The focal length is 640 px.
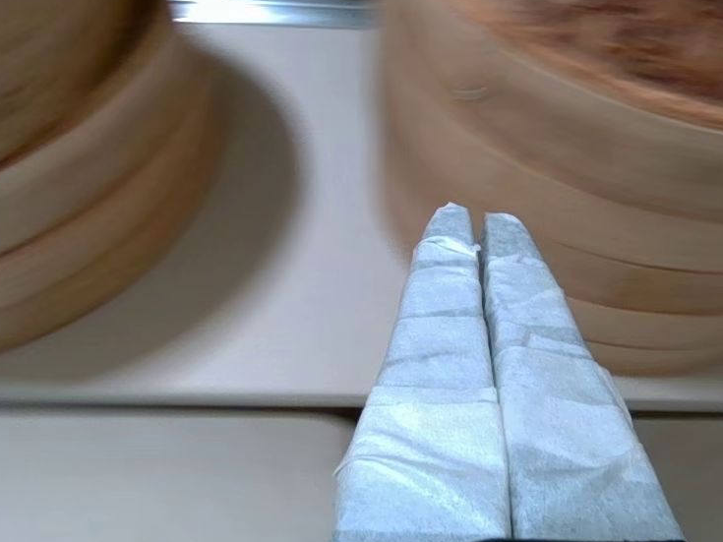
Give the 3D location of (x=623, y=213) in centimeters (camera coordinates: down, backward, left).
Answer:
(-2.2, -23.6, -10.1)

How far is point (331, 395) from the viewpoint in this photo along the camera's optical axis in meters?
0.319

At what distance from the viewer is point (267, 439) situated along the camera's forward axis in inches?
12.90

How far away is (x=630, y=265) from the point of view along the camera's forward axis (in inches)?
10.02

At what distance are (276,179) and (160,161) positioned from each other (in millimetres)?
77

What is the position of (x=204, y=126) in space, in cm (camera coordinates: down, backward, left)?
(-8.2, -36.8, 8.8)

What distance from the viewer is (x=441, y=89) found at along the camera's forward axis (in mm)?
247

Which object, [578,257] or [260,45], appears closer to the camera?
[578,257]

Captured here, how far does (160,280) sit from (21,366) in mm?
76

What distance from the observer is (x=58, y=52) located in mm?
260

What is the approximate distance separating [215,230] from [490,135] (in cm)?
18.2

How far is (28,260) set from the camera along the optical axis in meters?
0.294

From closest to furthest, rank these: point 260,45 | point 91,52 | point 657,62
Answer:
point 657,62
point 91,52
point 260,45

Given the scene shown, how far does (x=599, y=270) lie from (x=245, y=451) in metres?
0.193

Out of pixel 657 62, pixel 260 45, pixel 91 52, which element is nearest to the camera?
pixel 657 62

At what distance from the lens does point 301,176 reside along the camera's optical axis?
38.3 centimetres

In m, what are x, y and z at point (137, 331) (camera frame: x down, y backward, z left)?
(0.030, -0.337, 0.113)

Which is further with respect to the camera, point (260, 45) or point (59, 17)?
point (260, 45)

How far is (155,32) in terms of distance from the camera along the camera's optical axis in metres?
0.310

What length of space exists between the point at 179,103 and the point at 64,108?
0.068 meters

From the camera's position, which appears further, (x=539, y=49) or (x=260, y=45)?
(x=260, y=45)

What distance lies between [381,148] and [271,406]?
0.465ft

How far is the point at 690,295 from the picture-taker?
0.863ft
